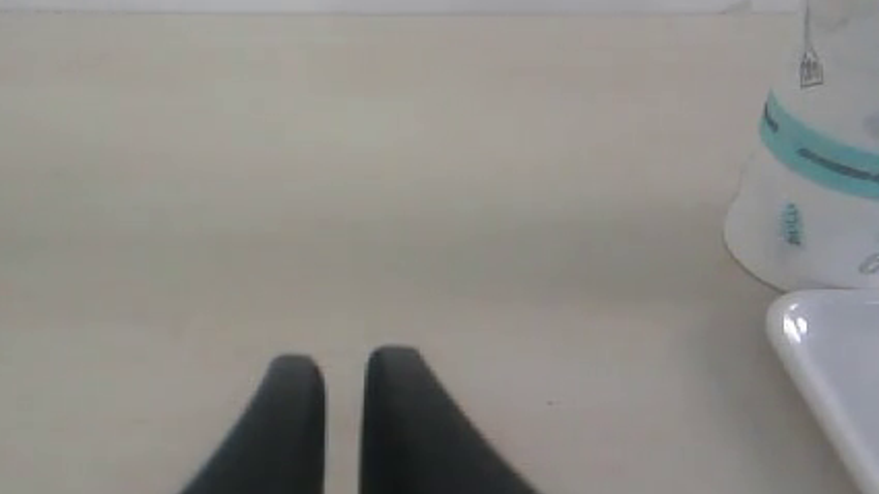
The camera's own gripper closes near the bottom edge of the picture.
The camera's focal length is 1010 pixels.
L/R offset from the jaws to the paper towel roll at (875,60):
192 mm right
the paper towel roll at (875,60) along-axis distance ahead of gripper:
268 mm
